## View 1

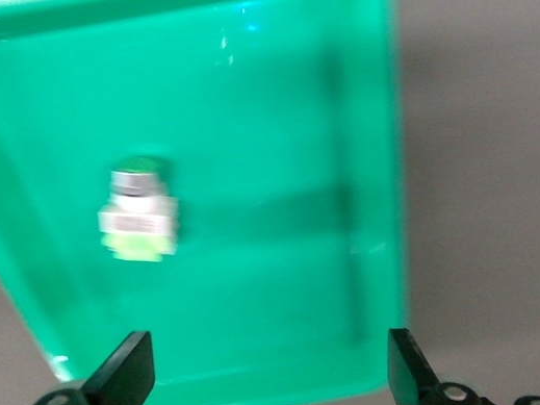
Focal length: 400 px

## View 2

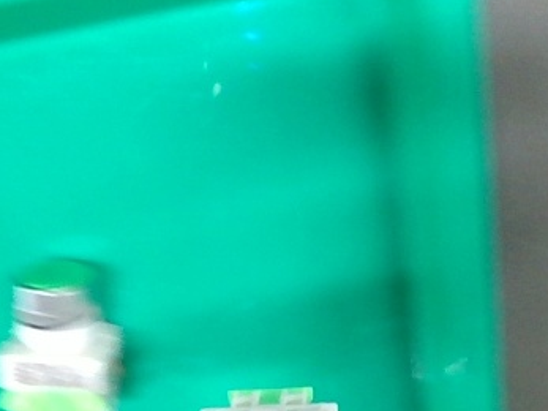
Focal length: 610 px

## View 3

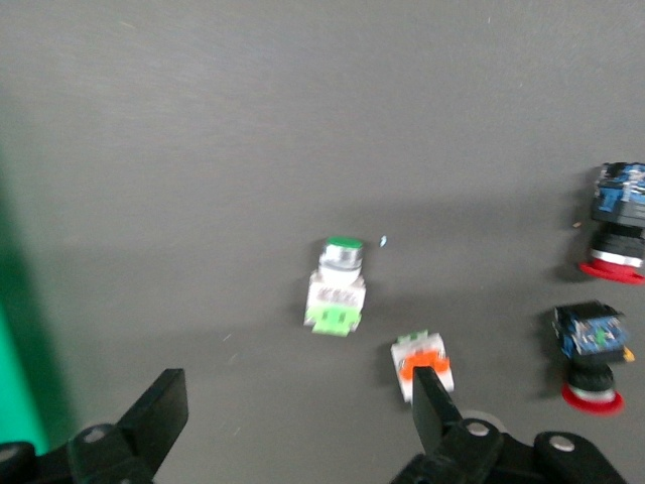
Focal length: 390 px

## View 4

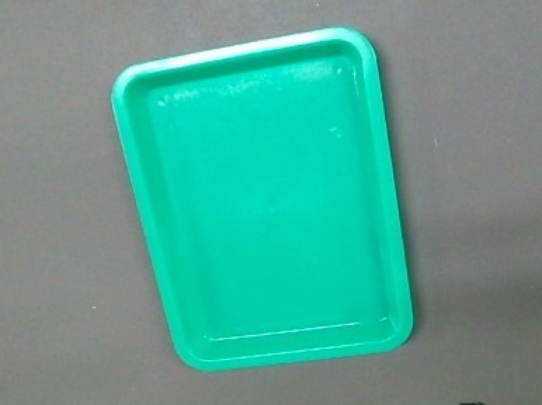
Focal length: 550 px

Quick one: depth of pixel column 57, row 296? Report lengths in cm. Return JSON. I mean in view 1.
{"value_cm": 30.5}

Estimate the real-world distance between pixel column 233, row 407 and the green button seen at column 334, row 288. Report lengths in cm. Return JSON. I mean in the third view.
{"value_cm": 14.3}

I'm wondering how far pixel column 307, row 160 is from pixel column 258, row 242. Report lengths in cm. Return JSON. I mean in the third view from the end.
{"value_cm": 3.8}

